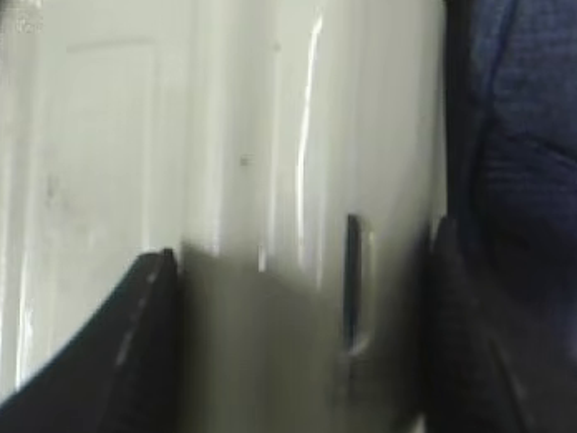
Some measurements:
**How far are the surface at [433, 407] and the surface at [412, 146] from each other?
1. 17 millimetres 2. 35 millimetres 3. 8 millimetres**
2.

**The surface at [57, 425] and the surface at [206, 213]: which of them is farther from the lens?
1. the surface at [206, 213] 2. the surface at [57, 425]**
1.

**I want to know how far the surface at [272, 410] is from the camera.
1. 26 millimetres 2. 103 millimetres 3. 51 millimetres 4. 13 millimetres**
2.

